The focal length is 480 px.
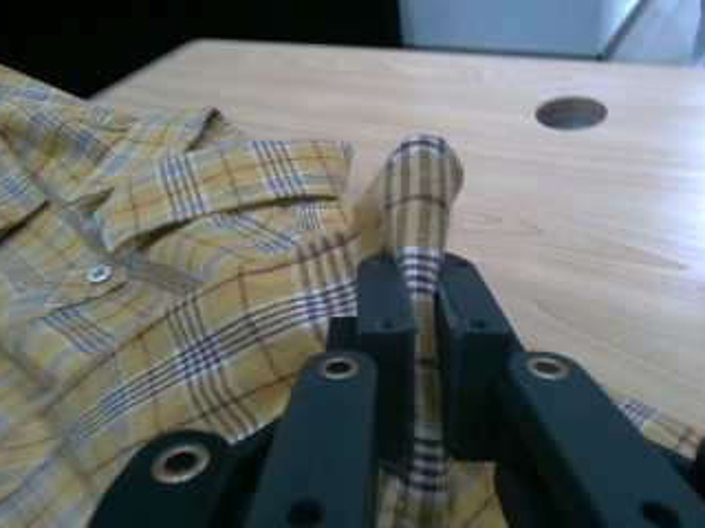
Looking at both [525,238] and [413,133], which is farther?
[413,133]

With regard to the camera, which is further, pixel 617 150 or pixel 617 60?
pixel 617 60

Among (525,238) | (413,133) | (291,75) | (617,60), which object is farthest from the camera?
(617,60)

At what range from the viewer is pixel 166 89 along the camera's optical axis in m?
0.569

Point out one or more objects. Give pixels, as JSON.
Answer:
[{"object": "collar", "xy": [122, 166]}]

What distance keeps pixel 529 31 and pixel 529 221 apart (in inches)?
60.84

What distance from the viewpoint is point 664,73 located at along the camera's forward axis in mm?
355

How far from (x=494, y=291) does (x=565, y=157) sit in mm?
126

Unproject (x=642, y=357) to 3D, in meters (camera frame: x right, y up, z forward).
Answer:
(0.123, -0.040, 0.198)

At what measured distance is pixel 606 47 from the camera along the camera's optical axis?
1536mm

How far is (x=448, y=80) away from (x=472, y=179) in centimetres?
16.0

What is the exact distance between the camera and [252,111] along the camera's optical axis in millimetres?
469

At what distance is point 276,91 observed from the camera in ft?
1.622

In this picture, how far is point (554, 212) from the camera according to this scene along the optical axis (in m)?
0.270

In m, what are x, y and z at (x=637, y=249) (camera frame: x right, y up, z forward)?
(0.146, 0.007, 0.238)

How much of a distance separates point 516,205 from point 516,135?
0.267ft

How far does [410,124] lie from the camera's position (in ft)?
1.252

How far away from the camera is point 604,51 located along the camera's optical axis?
5.041ft
